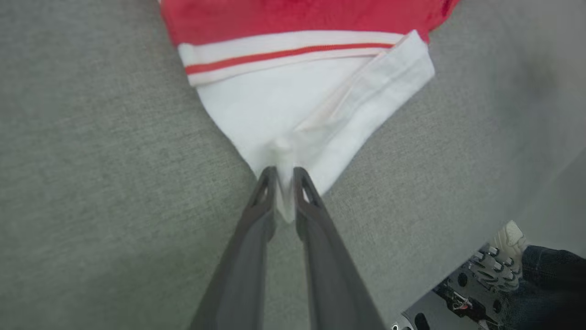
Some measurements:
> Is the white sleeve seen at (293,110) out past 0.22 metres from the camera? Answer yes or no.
No.
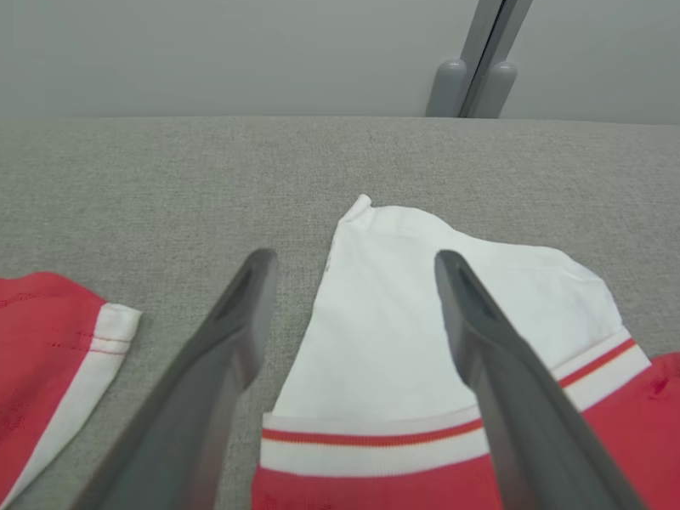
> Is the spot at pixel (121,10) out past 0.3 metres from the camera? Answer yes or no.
Yes.
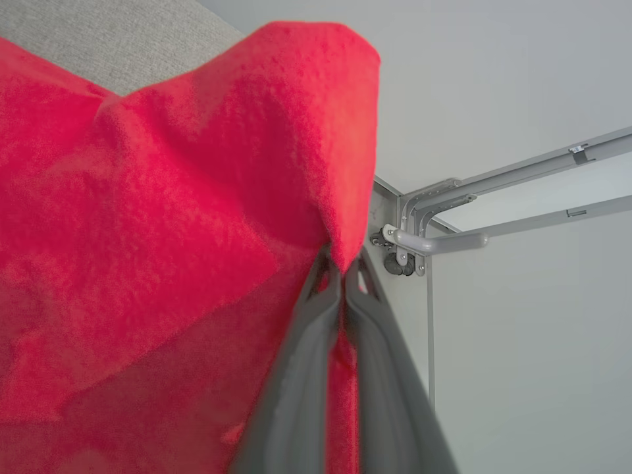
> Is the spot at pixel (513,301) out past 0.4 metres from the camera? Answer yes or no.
Yes.
